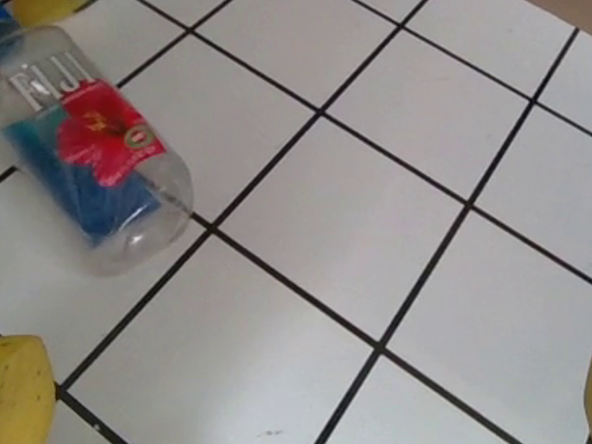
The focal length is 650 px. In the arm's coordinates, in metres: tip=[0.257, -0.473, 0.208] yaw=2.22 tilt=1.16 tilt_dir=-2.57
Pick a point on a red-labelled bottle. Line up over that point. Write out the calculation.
Red-labelled bottle: at (93, 155)
Where the gripper would land: below the image
Gap right in the image: about -0.074 m
Gap up in the image: about 0.142 m
Image right, in the arm's axes = (cos(yaw), sin(yaw)) = (cos(2.22), sin(2.22)) = (-0.605, 0.797)
Image up, in the arm's axes = (-sin(yaw), cos(yaw)) = (-0.797, -0.605)
Move = gap right * image right + gap up * image up = -0.074 * (-0.605, 0.797) + 0.142 * (-0.797, -0.605) = (-0.068, -0.145) m
New position = tip + move = (0.257, -0.473) + (-0.068, -0.145) = (0.189, -0.618) m
Length of the move = sqrt((-0.068)^2 + (-0.145)^2) = 0.160 m
Lined up before moving (within 0.02 m)? 0.160 >= 0.02, so no
